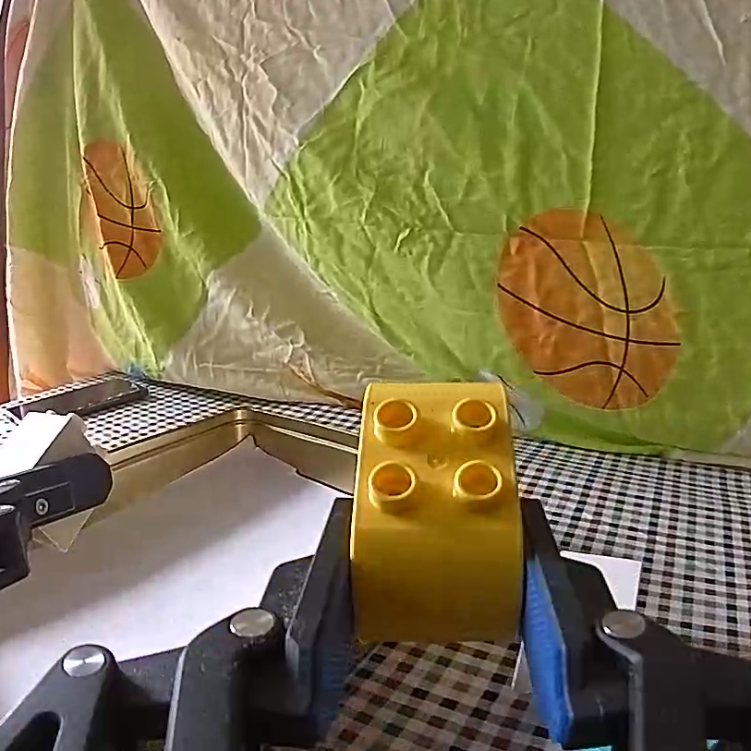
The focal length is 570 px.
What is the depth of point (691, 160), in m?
0.391
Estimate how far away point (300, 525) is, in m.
0.344
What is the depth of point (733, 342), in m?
0.411
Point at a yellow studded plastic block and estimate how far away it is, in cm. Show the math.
Position in the image: (438, 530)
Opposite edges: (353, 512), (519, 512)
Apparent span = 519 - 353 = 166 px
Physical span: about 3.0 cm
Depth = focal length * physical span / apparent span = 570 * 3.0 / 166 = 10.3 cm
